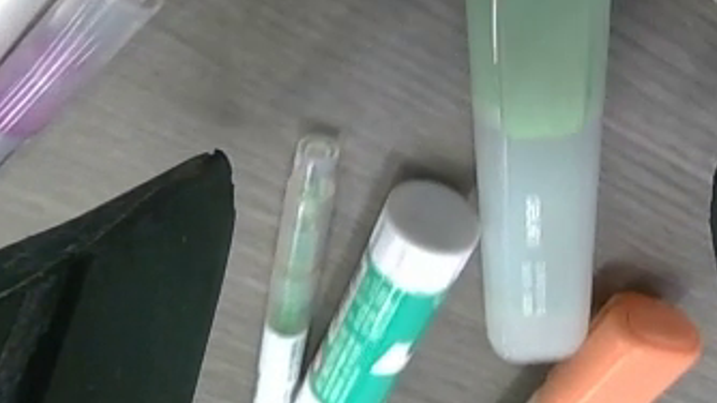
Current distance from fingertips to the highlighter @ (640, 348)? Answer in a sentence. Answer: The highlighter @ (640, 348) is 6.5 cm away.
